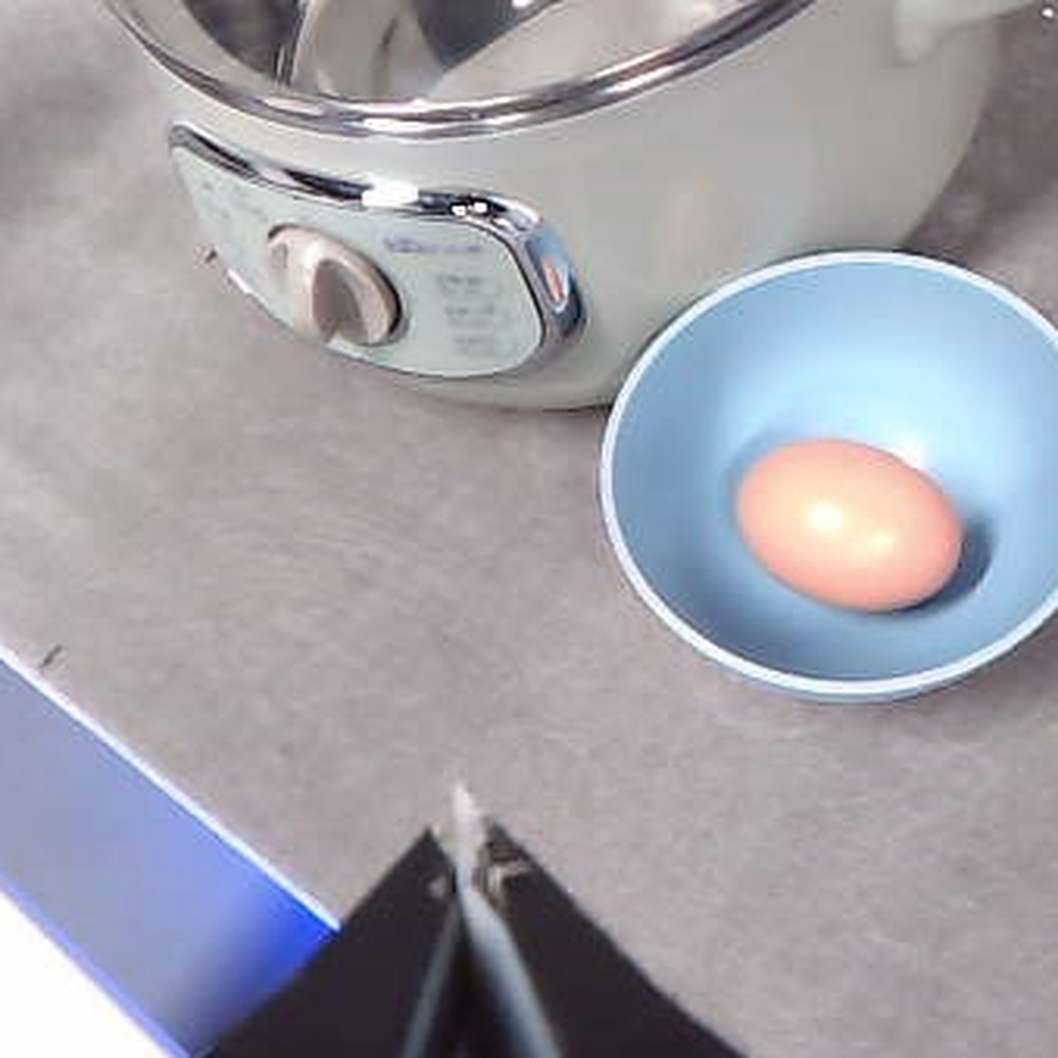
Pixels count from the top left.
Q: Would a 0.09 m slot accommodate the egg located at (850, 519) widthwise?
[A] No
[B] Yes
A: B
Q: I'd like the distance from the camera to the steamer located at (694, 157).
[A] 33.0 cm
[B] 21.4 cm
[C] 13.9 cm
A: A
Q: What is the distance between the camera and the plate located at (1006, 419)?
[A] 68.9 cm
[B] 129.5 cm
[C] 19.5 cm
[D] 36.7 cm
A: D
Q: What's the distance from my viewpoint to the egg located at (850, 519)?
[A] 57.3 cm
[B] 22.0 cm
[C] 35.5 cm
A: C
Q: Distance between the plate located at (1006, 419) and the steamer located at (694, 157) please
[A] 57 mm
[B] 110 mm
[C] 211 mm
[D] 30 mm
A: B
